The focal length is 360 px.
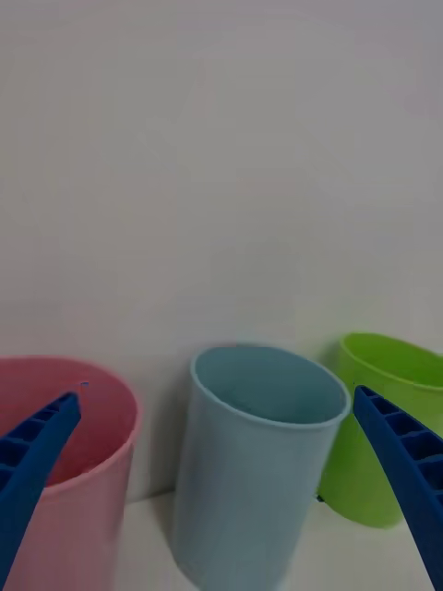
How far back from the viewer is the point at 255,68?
1.168ft

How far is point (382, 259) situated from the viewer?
543mm

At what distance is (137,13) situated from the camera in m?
0.296

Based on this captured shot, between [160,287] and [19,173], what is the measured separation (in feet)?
0.537

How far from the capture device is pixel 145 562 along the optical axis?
1.297 ft

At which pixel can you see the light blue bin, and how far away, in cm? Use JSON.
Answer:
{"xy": [254, 444], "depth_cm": 31.3}

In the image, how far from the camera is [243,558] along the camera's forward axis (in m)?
0.357

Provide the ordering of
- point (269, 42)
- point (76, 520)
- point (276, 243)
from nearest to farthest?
1. point (76, 520)
2. point (269, 42)
3. point (276, 243)

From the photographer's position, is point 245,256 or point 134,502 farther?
point 134,502

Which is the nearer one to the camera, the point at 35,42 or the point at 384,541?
the point at 35,42

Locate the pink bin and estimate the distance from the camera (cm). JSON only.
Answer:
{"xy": [82, 462], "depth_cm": 36.1}

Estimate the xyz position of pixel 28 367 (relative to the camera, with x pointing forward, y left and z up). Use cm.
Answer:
(33.2, 17.7, -6.5)

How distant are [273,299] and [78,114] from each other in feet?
0.966

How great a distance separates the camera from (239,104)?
361 millimetres

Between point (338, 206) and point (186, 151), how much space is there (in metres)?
0.218

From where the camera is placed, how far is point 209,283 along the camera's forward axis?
41.3 cm

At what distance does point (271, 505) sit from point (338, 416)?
0.348 ft

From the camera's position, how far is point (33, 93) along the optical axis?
0.281m

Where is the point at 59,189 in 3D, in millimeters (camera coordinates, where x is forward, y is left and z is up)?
(311, 138, 93)
